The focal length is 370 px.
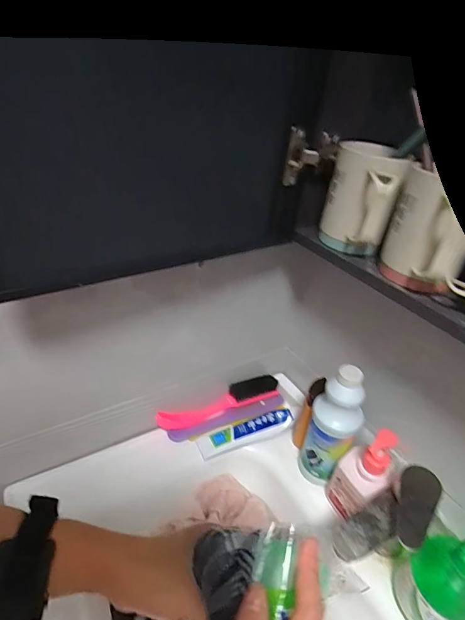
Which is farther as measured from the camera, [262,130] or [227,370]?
[227,370]

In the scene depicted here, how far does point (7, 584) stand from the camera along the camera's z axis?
24.5cm

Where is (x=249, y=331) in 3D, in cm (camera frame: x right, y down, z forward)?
(2.8, 3.5, 62.0)

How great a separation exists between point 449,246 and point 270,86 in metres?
0.201

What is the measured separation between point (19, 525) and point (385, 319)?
0.597m

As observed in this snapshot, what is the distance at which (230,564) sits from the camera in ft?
0.813

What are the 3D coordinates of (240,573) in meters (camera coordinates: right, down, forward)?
(0.005, 0.173, 0.244)

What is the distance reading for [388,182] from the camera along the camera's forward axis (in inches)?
13.87

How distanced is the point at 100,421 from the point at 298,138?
0.444 meters

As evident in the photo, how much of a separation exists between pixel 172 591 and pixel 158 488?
0.316 meters

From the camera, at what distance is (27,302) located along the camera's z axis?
0.377 meters

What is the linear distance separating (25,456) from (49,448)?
1.15 inches

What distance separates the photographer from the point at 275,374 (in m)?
0.692

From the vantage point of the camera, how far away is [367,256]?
0.424 metres

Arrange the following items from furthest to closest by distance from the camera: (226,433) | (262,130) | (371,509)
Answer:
(226,433)
(371,509)
(262,130)

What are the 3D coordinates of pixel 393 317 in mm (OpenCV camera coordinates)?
(286, 13, 655)

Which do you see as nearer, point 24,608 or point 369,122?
point 24,608

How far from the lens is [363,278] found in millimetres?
383

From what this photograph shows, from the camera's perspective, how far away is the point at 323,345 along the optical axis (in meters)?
0.678

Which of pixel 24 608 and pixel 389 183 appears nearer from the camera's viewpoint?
pixel 24 608

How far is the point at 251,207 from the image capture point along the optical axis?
1.400 feet

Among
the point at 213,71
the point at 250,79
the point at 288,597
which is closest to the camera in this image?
the point at 213,71

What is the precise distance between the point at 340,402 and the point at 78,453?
372 mm
